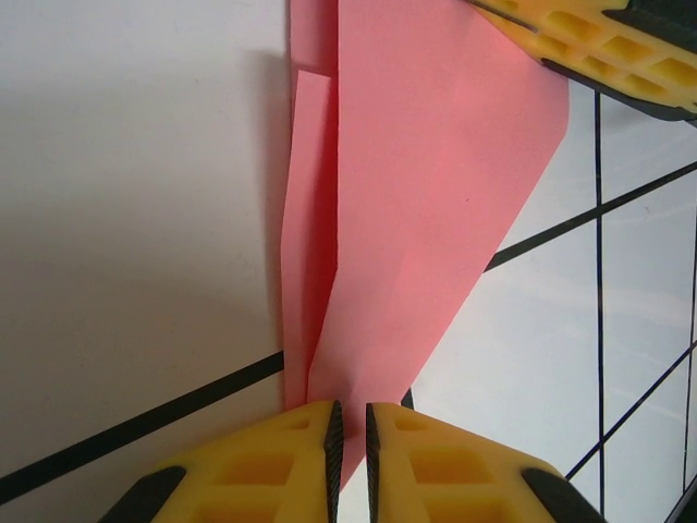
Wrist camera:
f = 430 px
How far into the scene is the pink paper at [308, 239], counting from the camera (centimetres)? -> 8.4 cm
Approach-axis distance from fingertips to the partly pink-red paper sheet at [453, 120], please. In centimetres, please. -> 4.0 cm
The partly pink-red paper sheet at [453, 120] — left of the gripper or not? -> No
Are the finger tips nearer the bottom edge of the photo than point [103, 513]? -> No
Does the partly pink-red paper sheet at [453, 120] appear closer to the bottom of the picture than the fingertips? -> No
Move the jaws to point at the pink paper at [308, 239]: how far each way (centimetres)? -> 0.9 cm left, then 3.9 cm up
